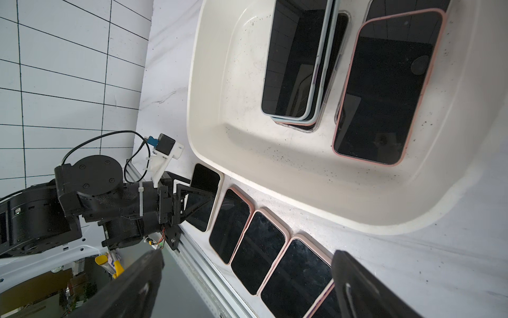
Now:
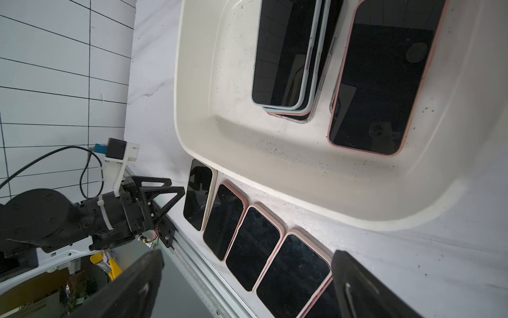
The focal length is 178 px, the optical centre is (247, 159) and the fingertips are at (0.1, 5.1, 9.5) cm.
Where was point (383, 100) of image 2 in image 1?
[385, 113]
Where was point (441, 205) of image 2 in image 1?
[438, 211]
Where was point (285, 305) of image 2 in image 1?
[289, 309]
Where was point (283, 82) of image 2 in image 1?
[288, 91]
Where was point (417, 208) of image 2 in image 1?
[416, 214]
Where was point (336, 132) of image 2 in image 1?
[341, 142]
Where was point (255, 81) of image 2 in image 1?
[265, 92]
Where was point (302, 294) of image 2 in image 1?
[306, 298]
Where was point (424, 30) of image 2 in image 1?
[427, 45]
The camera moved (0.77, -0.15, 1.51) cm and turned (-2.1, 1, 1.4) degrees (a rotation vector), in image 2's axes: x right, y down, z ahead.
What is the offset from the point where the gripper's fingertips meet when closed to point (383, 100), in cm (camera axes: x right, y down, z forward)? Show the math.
Match in image 1: (385, 113)
Lens distortion: small
Corrected for the turn = (385, 113) rotated by (2.1, -1, -1.4) degrees = (380, 103)
Parallax in x = 380 - 383 = -3 px, too small to triangulate
Depth by eye ≈ 19.5 cm
Right of the camera ≈ 14.9 cm
Down from the camera ≈ -6.0 cm
Offset = (right, down, depth) - fingertips = (14.9, -6.0, 19.5) - (0.1, 5.1, 9.5) = (14.8, -11.1, 10.0) cm
Between the fingers? no
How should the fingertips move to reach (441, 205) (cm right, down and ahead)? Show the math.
Match in image 1: (438, 211)
Lens distortion: small, but non-square pixels can throw off triangulation
Depth by eye ≈ 12.9 cm
Right of the camera ≈ 14.2 cm
Down from the camera ≈ 3.1 cm
Offset = (right, down, depth) - fingertips = (14.2, 3.1, 12.9) - (0.1, 5.1, 9.5) = (14.1, -2.0, 3.4) cm
Between the fingers? no
